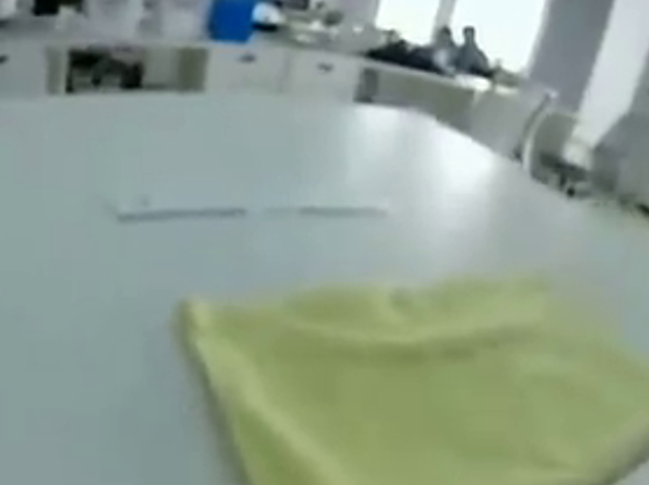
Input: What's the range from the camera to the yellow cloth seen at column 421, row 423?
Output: 0.9ft
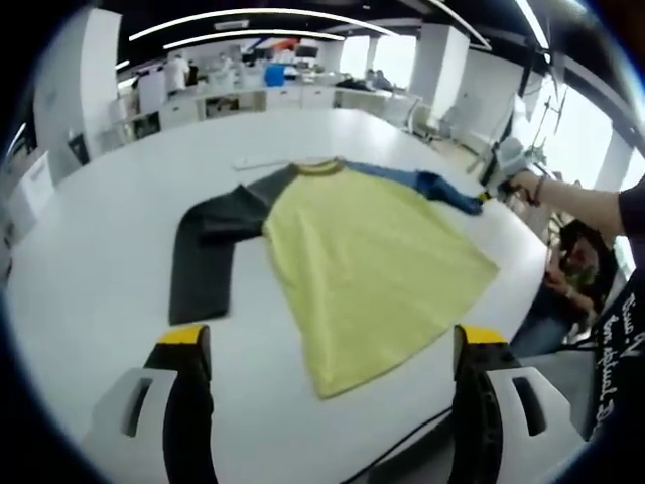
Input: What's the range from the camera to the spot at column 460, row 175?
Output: 2.0ft
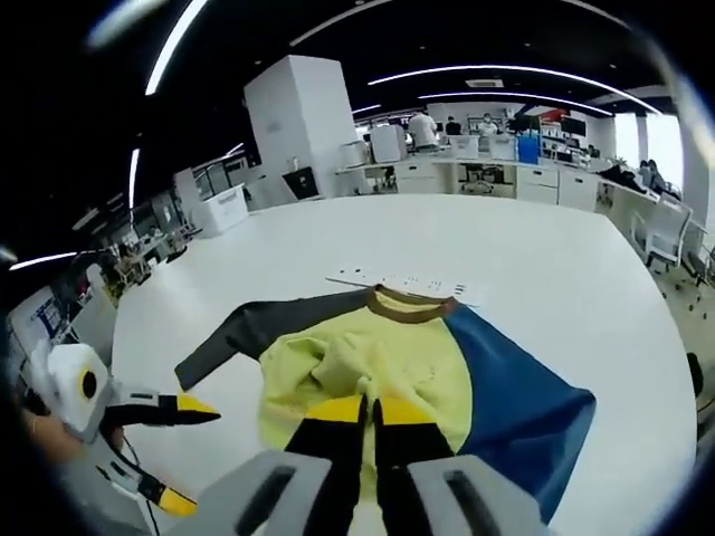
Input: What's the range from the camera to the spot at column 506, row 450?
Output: 0.5ft
